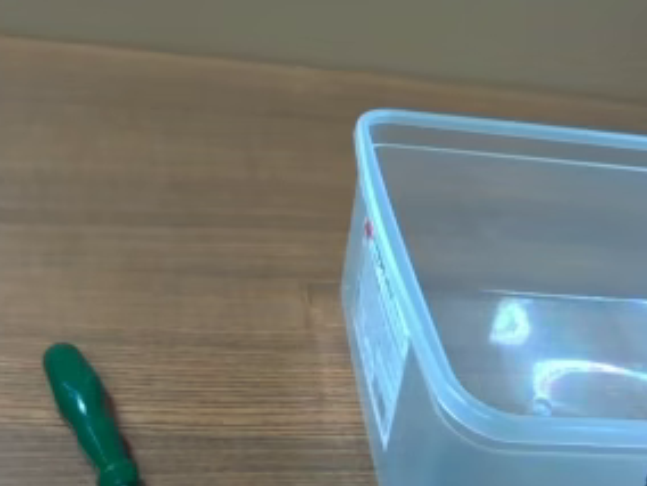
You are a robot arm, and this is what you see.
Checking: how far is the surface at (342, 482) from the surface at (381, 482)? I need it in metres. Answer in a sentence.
The Euclidean distance from the surface at (342, 482) to the surface at (381, 482) measures 0.015 m.
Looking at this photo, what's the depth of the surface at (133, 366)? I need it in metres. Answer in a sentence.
From the lens, the surface at (133, 366) is about 0.319 m away.
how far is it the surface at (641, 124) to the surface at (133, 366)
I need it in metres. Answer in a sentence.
distance from the surface at (641, 124) to the surface at (133, 366) is roughly 0.501 m
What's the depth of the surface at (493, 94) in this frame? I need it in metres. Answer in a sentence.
The depth of the surface at (493, 94) is 0.630 m.
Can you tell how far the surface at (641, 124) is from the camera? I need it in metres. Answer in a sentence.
The estimated depth of the surface at (641, 124) from the camera is 0.638 m.
